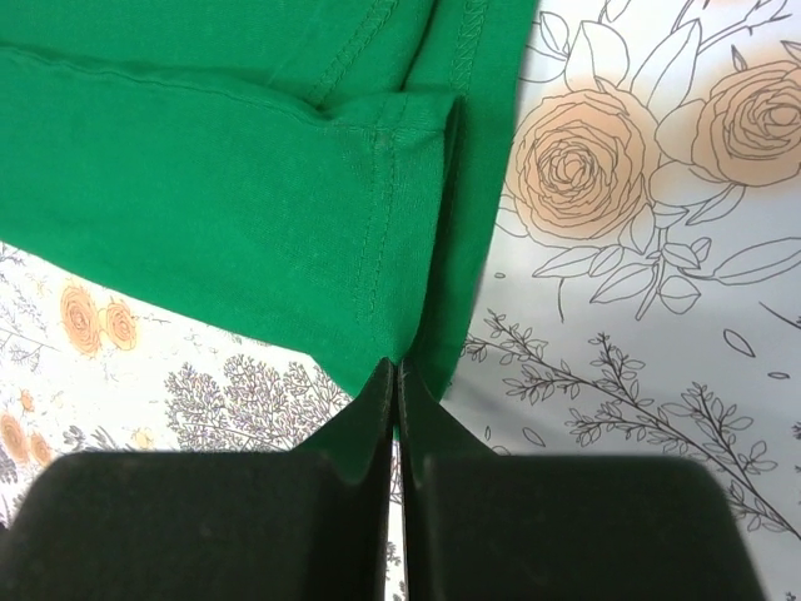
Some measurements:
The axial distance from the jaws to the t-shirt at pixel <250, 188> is 7.0 centimeters.
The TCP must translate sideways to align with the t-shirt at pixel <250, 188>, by 5.5 centimeters left.
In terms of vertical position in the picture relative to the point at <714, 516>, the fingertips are further up.
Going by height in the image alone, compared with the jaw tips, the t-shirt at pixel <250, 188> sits higher.
